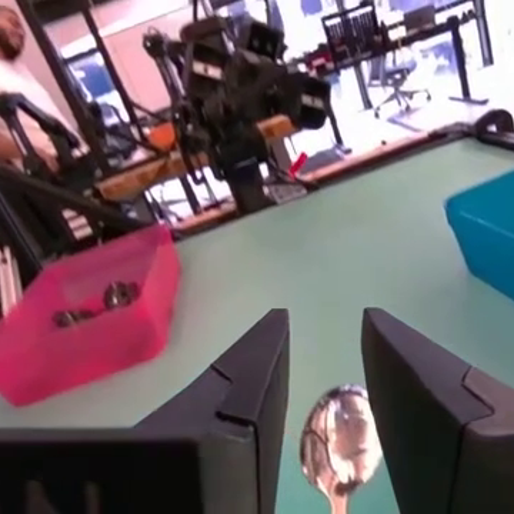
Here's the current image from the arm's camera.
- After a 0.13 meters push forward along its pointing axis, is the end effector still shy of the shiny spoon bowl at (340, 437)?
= no
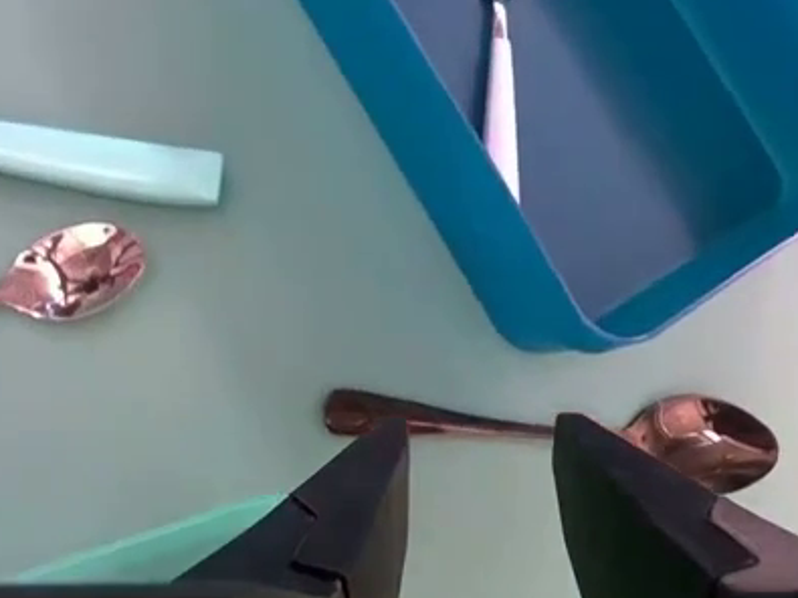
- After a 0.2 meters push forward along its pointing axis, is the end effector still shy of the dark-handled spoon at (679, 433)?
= no
